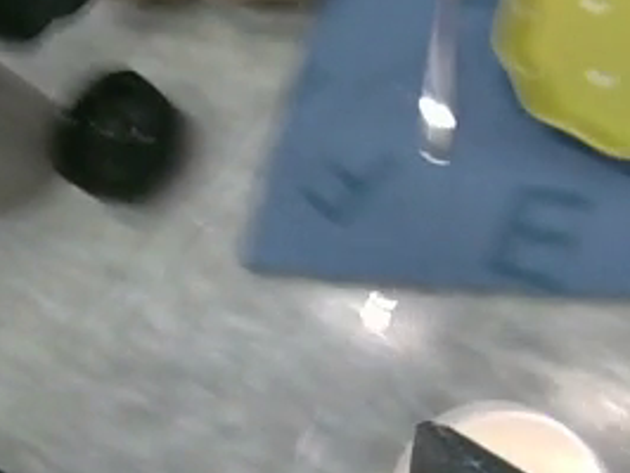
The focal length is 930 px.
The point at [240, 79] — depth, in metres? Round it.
0.66 m
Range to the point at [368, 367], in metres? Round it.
0.53 m
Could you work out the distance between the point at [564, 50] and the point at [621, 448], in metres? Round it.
0.22 m
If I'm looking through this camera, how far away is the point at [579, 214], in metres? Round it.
0.51 m
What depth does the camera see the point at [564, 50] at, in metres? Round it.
0.54 m
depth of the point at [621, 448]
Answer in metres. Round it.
0.46 m
